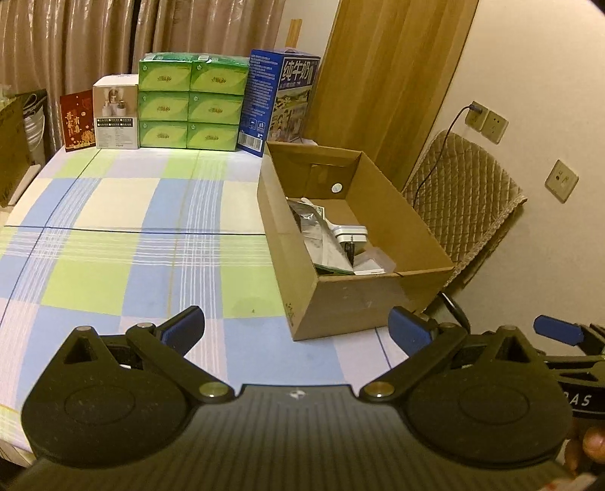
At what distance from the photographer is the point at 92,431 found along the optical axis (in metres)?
0.036

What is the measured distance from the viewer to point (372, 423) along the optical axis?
0.159ft

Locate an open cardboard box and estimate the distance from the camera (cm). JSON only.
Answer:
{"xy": [378, 298], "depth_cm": 33.4}

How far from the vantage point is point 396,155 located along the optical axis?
1.028m

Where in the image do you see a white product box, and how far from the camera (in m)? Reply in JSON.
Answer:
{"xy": [115, 113], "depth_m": 0.547}

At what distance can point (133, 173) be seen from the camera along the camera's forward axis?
0.557 metres

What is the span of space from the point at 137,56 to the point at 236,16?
1.859 feet

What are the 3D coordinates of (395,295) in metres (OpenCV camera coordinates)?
(0.125, 0.071, 0.341)

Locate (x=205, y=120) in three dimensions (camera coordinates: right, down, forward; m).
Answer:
(-0.229, -0.299, 0.635)

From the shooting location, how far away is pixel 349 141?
927mm

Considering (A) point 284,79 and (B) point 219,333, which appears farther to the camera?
(A) point 284,79

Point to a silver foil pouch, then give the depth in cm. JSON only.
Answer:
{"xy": [308, 221], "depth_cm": 40.4}

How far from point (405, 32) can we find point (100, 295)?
1.032m

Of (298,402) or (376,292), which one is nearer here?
(298,402)

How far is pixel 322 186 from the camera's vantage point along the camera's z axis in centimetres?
60.0

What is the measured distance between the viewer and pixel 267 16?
47.11 inches

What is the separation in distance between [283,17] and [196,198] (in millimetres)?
1203

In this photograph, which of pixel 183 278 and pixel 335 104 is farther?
pixel 335 104

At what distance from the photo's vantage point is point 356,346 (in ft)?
1.234

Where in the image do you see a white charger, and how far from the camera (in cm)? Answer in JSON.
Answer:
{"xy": [349, 232], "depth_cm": 46.6}

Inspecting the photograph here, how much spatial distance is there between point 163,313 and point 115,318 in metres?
0.072

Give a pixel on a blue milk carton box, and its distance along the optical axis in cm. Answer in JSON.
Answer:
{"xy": [278, 100], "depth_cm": 63.9}

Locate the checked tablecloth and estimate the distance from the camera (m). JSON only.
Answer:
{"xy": [125, 241], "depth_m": 0.419}
